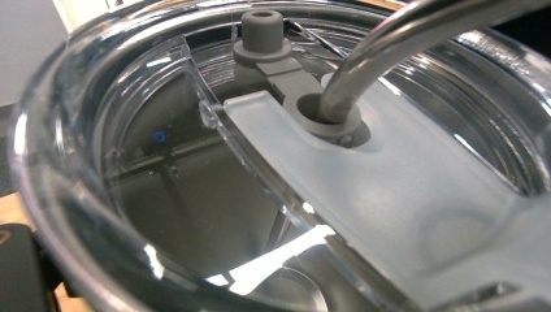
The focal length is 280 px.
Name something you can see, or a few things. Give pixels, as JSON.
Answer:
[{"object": "clear lid", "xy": [363, 169]}]

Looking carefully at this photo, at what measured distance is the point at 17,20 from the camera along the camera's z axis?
119.6 centimetres

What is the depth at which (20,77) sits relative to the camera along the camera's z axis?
1.313 metres

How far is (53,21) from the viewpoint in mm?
1270

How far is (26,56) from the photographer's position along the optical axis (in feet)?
4.208

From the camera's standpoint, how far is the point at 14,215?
329 mm

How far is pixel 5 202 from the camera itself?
34.2 centimetres
